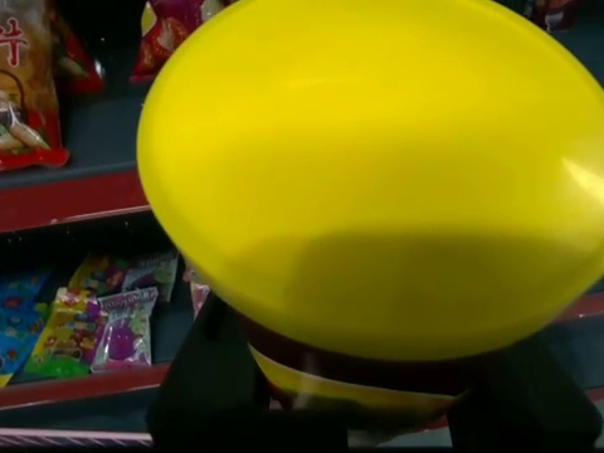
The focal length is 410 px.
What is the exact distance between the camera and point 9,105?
40.2 centimetres

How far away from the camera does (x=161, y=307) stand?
757mm

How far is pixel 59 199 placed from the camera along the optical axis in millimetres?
401

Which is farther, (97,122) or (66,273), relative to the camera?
(66,273)

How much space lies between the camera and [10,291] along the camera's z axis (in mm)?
811

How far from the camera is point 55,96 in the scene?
44.9cm

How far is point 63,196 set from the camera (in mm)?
400

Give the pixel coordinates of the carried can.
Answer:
[393, 176]

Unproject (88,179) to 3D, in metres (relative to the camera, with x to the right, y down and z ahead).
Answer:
(-0.202, -0.045, 0.395)

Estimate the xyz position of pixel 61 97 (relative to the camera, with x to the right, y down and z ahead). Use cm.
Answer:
(-29.4, -15.8, 51.1)

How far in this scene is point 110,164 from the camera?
397mm

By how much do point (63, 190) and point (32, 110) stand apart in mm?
92

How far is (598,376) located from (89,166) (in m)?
1.208

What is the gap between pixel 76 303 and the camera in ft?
2.527

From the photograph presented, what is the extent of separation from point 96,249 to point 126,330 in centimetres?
24.1

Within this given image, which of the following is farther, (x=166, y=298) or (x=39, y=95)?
(x=166, y=298)

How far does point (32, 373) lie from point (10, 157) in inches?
18.54
